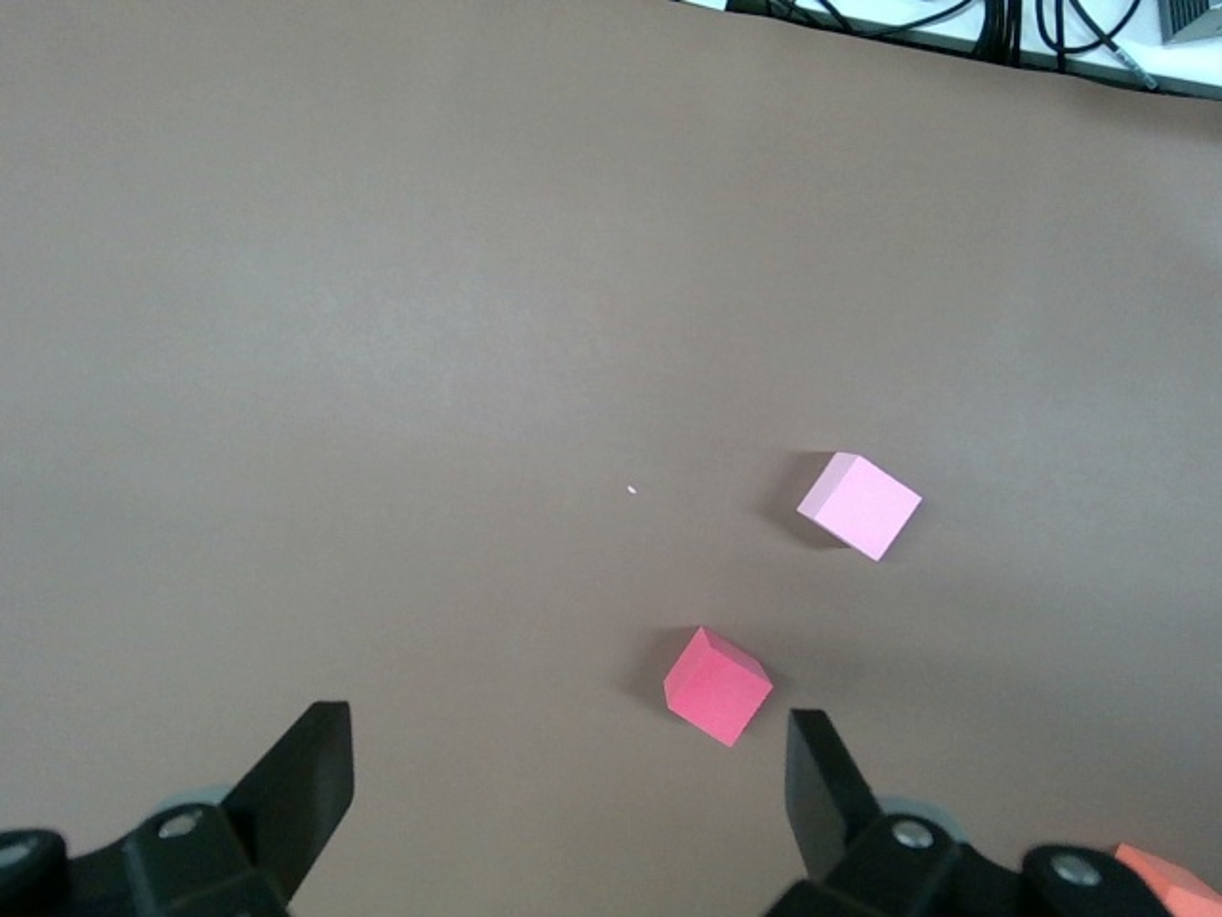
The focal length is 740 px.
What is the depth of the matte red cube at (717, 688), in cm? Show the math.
Physical size ≈ 7.6 cm
Endpoints: (675, 660), (755, 713)
Apparent size = √((755 − 675)² + (713 − 660)²) = 96 px
Depth = focal length × physical size ÷ apparent size = 740 × 7.6 ÷ 96 = 58.6 cm
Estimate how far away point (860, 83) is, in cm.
61.6
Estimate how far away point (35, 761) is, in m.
0.65
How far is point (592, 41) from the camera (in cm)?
61.9
